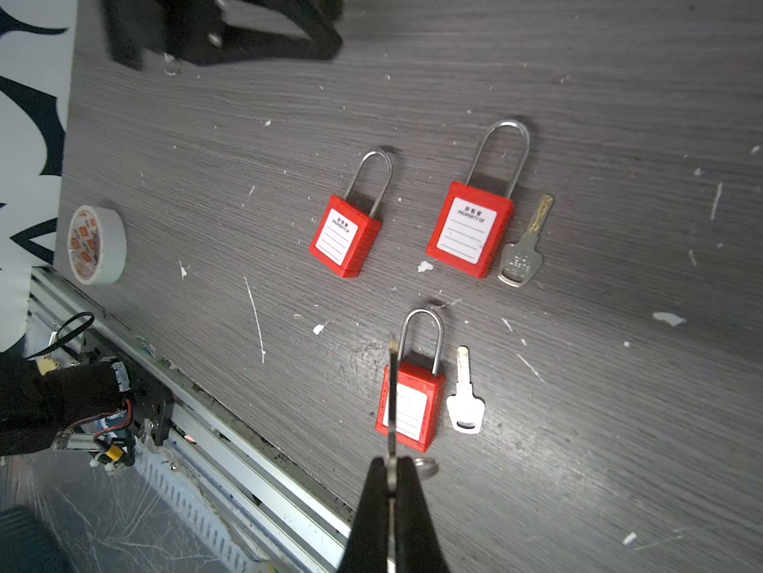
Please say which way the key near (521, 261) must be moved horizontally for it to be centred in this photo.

Left.

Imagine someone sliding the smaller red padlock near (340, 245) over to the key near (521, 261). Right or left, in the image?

Right.

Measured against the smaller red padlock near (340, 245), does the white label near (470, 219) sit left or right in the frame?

Right.

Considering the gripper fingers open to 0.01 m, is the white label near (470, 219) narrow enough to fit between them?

No.

